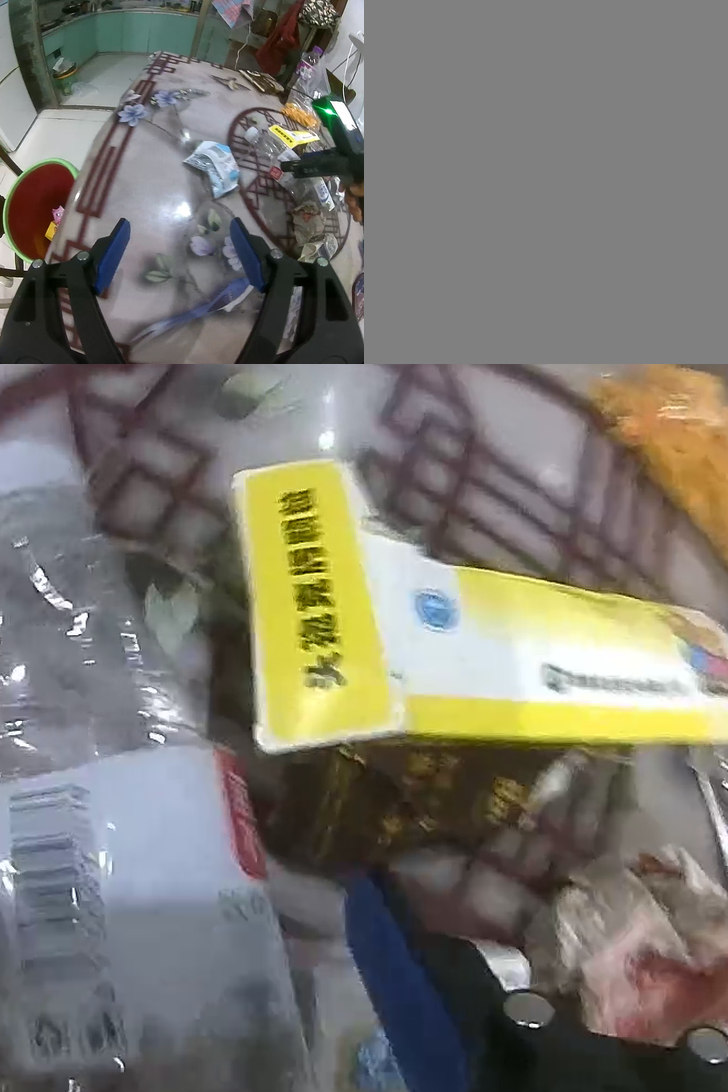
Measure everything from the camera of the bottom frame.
(1) Can you tell me whether the spot at pixel (82, 381) or the orange snack bag at (722, 483) is closer to the camera?
Solution: The spot at pixel (82, 381), by the look of it.
(2) Is the spot at pixel (199, 382) in front of the yellow carton at (469, 636), as seen from the camera? Reply YES or NO.
Solution: NO
(3) Report the depth value at the spot at pixel (156, 768). (Unit: millimetres) Roughly is fine.
Solution: Close to 108 mm.
(4) Check: the spot at pixel (716, 525) nearer than 600 mm to camera? Reply YES or NO.
Solution: YES
(5) what depth is the spot at pixel (202, 993) at
(Unit: millimetres) Roughly is fine.
Solution: Around 99 mm.
(6) Between the spot at pixel (16, 898) and the spot at pixel (305, 484), which is further from where the shot was taken?
Solution: That's the spot at pixel (305, 484).
(7) How far apart are the spot at pixel (199, 382) and the orange snack bag at (722, 483) in real space, point to point? (Unit: millimetres) Roughly is fine.
Solution: Looks like 210 mm.
